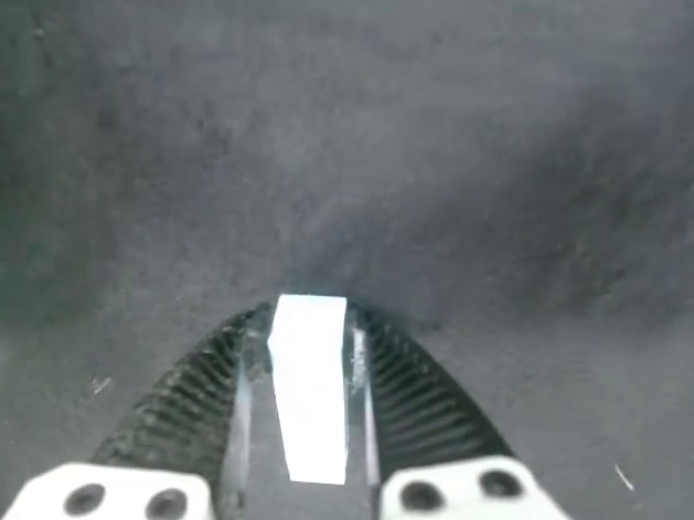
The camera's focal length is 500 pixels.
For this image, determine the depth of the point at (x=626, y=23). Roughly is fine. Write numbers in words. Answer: Three inches
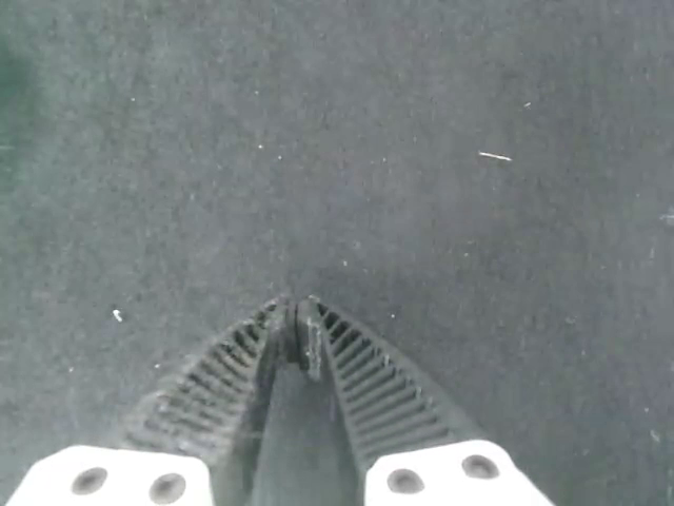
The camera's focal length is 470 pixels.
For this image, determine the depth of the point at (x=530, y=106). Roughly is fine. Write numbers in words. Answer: Six inches
